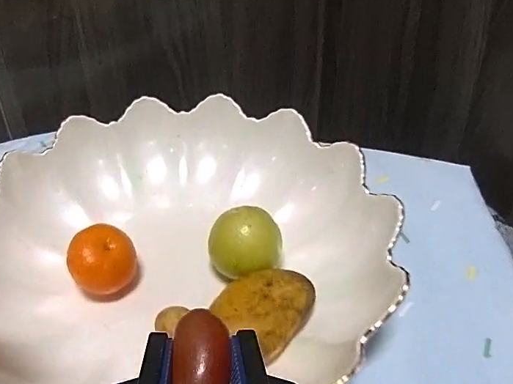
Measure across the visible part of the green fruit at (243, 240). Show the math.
Real span ≈ 4.6 cm
Endpoints: (208, 250), (279, 230)
Apparent span = √((279 - 208)² + (250 - 230)²) = 74 px
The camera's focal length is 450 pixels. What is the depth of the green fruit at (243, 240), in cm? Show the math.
Depth = focal length · real span / apparent span = 450 · 4.6 / 74 = 28.0 cm
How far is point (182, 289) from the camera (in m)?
0.30
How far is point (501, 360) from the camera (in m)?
0.23
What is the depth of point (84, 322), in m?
0.28
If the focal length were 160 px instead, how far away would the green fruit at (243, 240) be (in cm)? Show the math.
Depth = focal length · real span / apparent span = 160 · 4.6 / 74 = 9.9 cm
